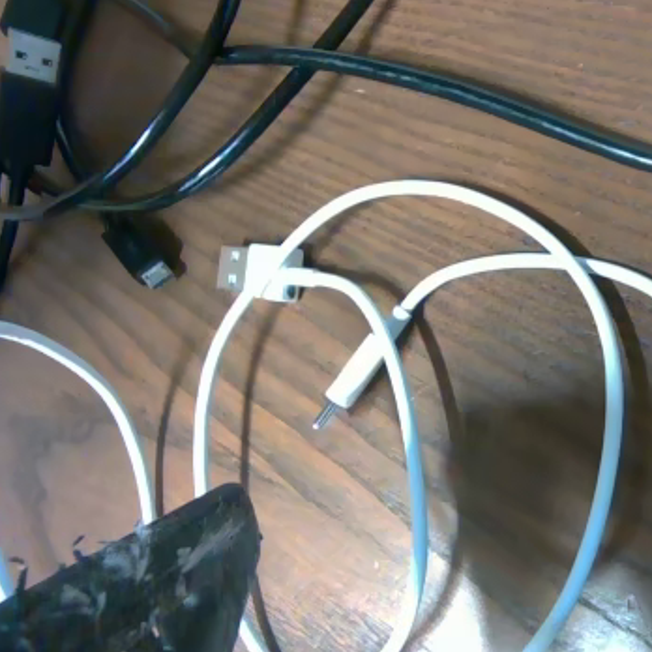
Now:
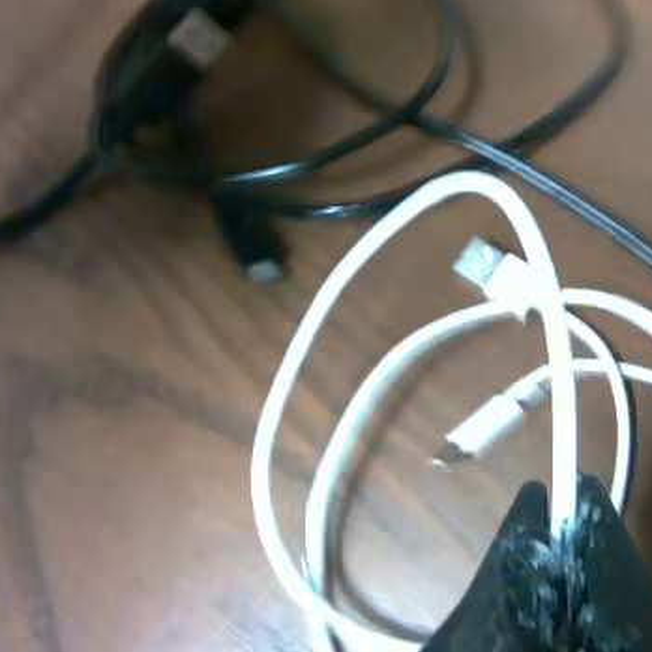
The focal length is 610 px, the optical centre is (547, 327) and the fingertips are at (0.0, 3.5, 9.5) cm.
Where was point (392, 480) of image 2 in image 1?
[302, 448]
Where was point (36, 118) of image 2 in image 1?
out of view
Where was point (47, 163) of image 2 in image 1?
out of view
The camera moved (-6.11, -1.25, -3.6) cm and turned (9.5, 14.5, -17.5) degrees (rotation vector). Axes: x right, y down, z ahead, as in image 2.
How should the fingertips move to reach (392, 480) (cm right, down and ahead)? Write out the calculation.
In image 1: (302, 448)
Lens distortion: small
Corrected for the turn = (302, 448) rotated by (-9.5, -14.5, 17.5) degrees = (34, 461)
Disparity in x = 34 - 392 = -358 px
Pixels from centre = 34 - 547 = -513 px
Depth = (focal length * move right - pixels from centre * move ahead) / disparity = (610 * (-6.11) - (-513) * (-3.6)) / (-358) = (-3727.1 - 1846.8) / (-358) = -5573.9 / (-358) = 15.6 cm
Right of the camera = (x - centre x) * depth / focal length = (392 - 547) * 15.6 / 610 = -4.0 cm
Down from the camera = (y - centre y) * depth / focal length = (480 - 327) * 15.6 / 610 = 3.9 cm
From the fingertips = (right, down, depth) - fingertips = (-4.0, 3.9, 15.6) - (0.0, 3.5, 9.5) = (-4.0, 0.4, 6.1) cm
Between the fingers? no
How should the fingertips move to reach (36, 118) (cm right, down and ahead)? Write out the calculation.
In image 1: out of view, so can't triangulate
Depth by eye ≈ 21.1 cm
Right of the camera ≈ -17.9 cm
Down from the camera ≈ -7.3 cm
From the fingertips = (right, down, depth) - fingertips = (-17.9, -7.3, 21.1) - (0.0, 3.5, 9.5) = (-17.9, -10.8, 11.6) cm
Between the fingers? no
